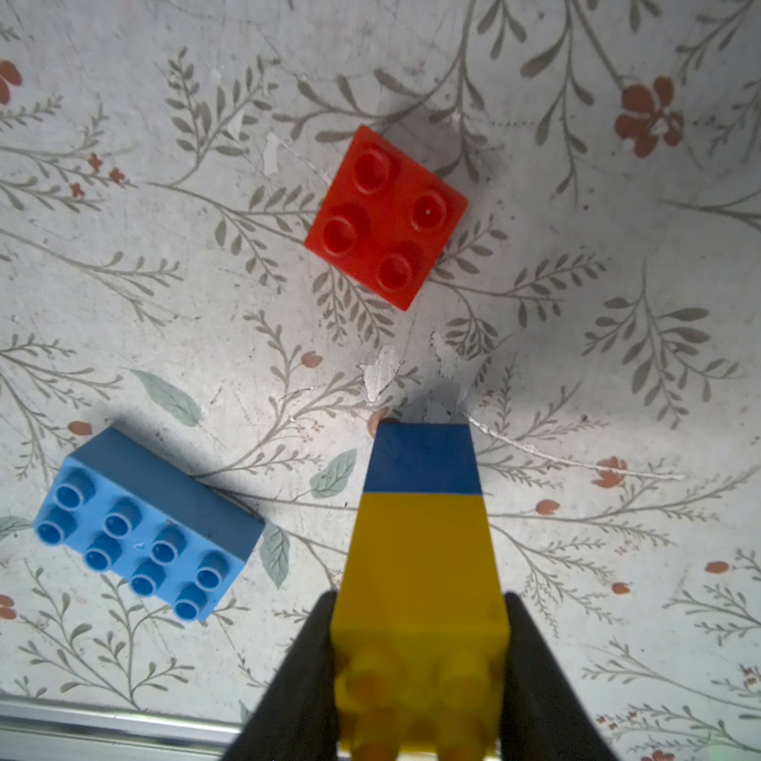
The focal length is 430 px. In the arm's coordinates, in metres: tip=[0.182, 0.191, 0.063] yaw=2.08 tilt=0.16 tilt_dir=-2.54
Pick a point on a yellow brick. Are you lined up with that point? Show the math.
Yellow brick: at (420, 632)
Spot straight below the gripper: (427, 615)
Error right in the image ≈ -0.001 m
Error up in the image ≈ 0.014 m (measured in the arm's xy plane; from this camera angle, the point appears below the landing spot)
Image right, in the arm's axes = (cos(yaw), sin(yaw)) = (cos(2.08), sin(2.08)) = (-0.487, 0.873)
Image up, in the arm's axes = (-sin(yaw), cos(yaw)) = (-0.873, -0.487)
Move = error right × image right + error up × image up = -0.001 × (-0.487, 0.873) + 0.014 × (-0.873, -0.487) = (-0.012, -0.008) m
Target = tip + move = (0.182, 0.191) + (-0.012, -0.008) = (0.170, 0.183) m
Length of the move = √((-0.012)² + (-0.008)²) = 0.014 m
Lined up (within 0.02 m)? 0.014 < 0.02, so yes
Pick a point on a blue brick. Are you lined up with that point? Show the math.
Blue brick: at (149, 527)
Spot straight below the gripper: (427, 615)
Error right in the image ≈ -0.091 m
Error up in the image ≈ -0.010 m (measured in the arm's xy plane; from this camera angle, the point appears above the landing spot)
Image right, in the arm's axes = (cos(yaw), sin(yaw)) = (cos(2.08), sin(2.08)) = (-0.487, 0.873)
Image up, in the arm's axes = (-sin(yaw), cos(yaw)) = (-0.873, -0.487)
Move = error right × image right + error up × image up = -0.091 × (-0.487, 0.873) + (-0.010) × (-0.873, -0.487) = (0.053, -0.075) m
Target = tip + move = (0.182, 0.191) + (0.053, -0.075) = (0.235, 0.116) m
Length of the move = √(0.053² + (-0.075)²) = 0.092 m
Lined up (within 0.02 m)? 0.092 ≥ 0.02, so no
